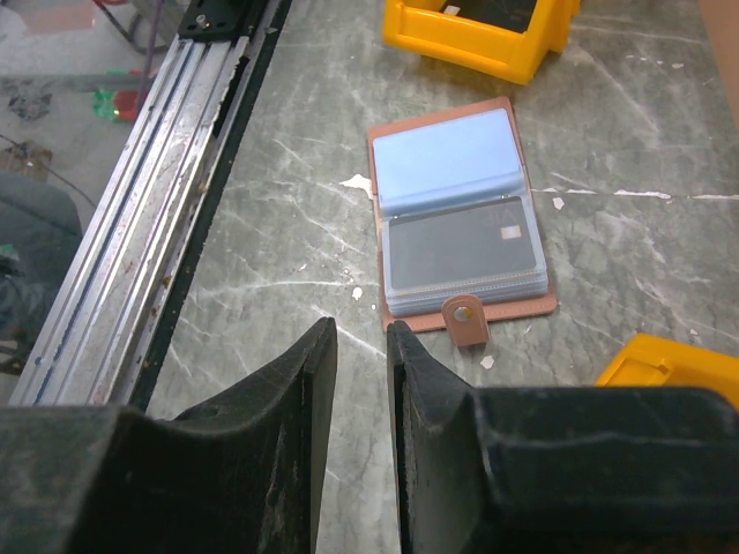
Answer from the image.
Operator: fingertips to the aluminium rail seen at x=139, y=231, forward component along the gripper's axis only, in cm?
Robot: 18.2 cm.
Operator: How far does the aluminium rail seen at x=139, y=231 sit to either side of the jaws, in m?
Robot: 0.195 m left.
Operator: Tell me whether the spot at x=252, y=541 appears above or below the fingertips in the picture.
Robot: Below.
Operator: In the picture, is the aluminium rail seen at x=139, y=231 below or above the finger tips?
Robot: Above.
